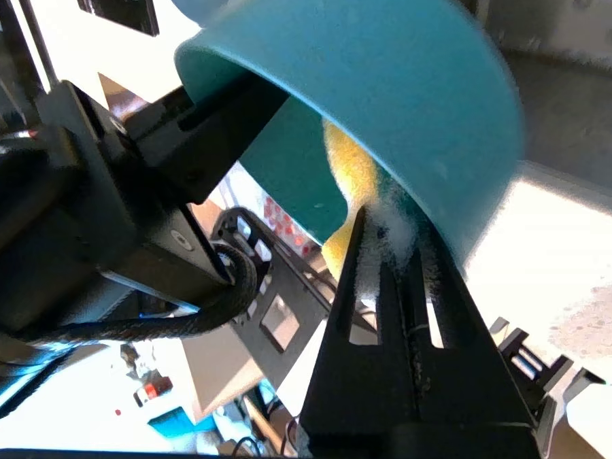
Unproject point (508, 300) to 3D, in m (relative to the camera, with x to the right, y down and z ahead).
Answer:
(0.129, 0.046, 0.266)

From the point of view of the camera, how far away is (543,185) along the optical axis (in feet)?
0.726

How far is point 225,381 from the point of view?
5.886 ft

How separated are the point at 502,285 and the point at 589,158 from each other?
0.311ft

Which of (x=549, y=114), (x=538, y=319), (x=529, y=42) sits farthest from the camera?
(x=529, y=42)

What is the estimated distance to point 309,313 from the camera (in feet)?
1.730

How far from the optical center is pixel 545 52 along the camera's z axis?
0.390 m

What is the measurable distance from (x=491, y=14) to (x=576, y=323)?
0.329m

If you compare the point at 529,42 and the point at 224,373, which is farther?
the point at 224,373

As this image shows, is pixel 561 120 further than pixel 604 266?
Yes

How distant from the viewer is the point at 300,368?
0.537m

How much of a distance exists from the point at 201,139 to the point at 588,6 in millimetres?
371

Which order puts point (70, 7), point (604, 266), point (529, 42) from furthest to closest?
point (70, 7) > point (529, 42) > point (604, 266)

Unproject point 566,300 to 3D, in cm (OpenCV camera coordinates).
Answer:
(14.7, 4.0, 23.2)

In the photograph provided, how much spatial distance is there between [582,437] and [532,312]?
984 millimetres

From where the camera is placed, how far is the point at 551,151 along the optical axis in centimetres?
26.9

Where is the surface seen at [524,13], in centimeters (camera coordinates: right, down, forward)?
(20.7, -20.4, 39.4)

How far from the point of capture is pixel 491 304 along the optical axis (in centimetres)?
28.0

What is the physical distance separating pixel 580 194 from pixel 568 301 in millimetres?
64

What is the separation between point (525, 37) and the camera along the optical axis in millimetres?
402

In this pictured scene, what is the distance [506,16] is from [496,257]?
0.281 metres

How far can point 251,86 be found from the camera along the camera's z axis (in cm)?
16.7

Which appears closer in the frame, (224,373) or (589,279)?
(589,279)
